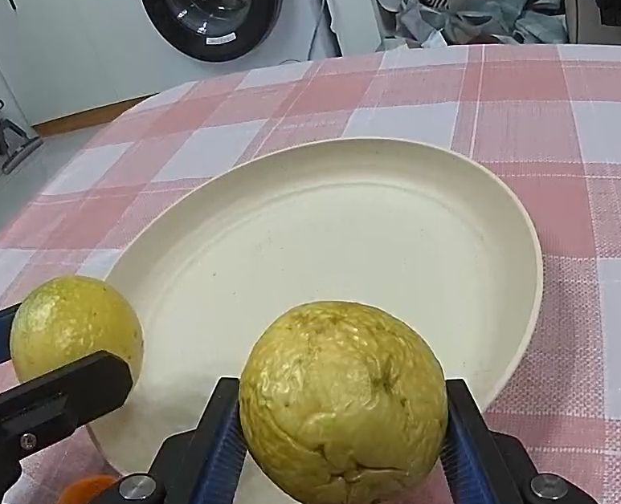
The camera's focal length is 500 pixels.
depth to the wrinkled yellow fruit at (343, 405) (cm): 8.9
camera depth of the point at (148, 63) (cm): 163.4
the point at (121, 193) observed depth (cm): 35.5
the point at (431, 290) depth from viewpoint (cm): 19.0
deeper of the point at (70, 229) and the point at (129, 52): point at (129, 52)
which nearer the point at (472, 469) or the point at (311, 14): point at (472, 469)
